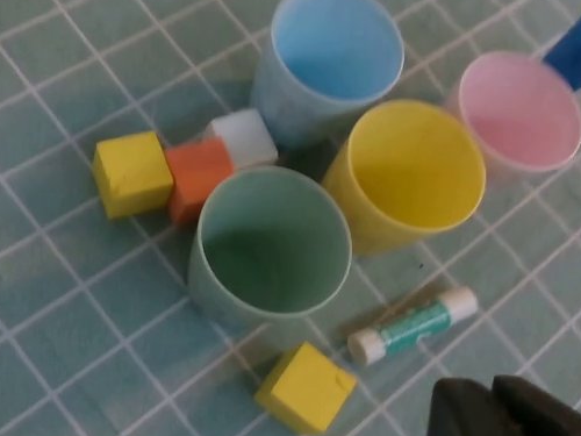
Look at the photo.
For my lab report, what is the width of the light blue cup at pixel (332, 57)? Measure in mm. Tell me briefly.
Answer: I'd estimate 91 millimeters.
What is the Euclidean distance between the light blue cup at pixel (332, 57) and the yellow cup at pixel (407, 174)? Measure in mm. Tell me briefly.
Answer: That's roughly 85 millimeters.
